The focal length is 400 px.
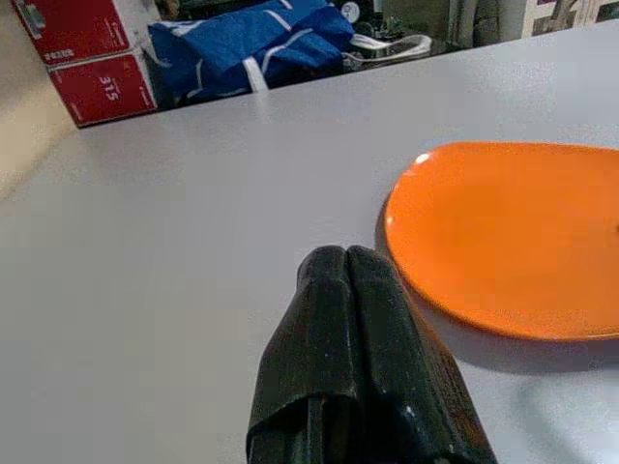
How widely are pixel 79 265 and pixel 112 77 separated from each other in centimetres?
46.4

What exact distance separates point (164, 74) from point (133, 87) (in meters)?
0.061

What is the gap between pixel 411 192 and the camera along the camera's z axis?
33.2 centimetres

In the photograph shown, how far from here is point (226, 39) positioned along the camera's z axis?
647mm

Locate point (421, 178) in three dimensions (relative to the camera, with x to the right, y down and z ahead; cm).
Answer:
(9.5, -4.7, 34.8)

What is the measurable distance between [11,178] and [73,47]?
25.9 centimetres

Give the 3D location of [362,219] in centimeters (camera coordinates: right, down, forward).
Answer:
(3.9, -1.0, 31.9)

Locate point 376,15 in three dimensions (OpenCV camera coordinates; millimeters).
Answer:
(152, -521, 945)

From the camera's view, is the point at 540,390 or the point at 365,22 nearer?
the point at 540,390

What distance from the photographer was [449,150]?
37.4 centimetres

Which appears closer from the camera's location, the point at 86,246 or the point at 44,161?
the point at 86,246

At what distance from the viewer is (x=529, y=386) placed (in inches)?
7.43

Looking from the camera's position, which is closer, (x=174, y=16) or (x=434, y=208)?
(x=434, y=208)

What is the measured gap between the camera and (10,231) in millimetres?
411

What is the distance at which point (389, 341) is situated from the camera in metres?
0.063

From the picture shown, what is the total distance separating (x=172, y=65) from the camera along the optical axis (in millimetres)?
692

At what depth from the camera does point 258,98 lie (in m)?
0.640

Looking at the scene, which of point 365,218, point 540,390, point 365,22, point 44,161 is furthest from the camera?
point 365,22

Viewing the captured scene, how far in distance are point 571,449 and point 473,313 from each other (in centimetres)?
7.4

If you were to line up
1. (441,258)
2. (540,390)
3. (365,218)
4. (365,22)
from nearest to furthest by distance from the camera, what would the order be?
(540,390)
(441,258)
(365,218)
(365,22)

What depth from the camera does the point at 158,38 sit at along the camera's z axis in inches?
26.47

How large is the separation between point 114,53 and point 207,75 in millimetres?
152
